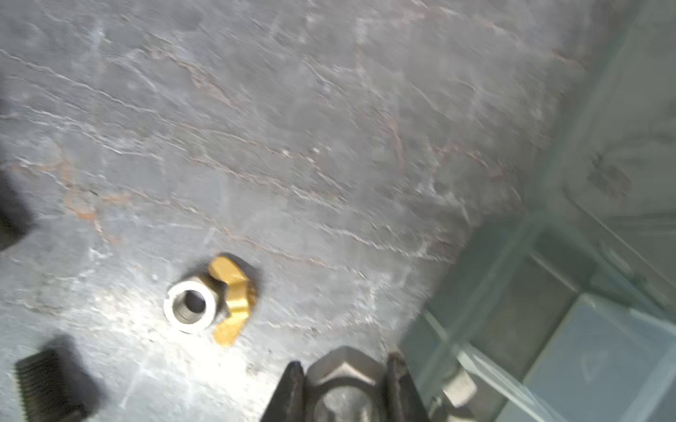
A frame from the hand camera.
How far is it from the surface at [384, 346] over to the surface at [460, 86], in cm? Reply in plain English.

Around 13.8 cm, point to point.

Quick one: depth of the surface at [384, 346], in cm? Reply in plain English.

18.0 cm or so.

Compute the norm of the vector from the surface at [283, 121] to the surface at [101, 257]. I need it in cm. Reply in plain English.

~11.3 cm

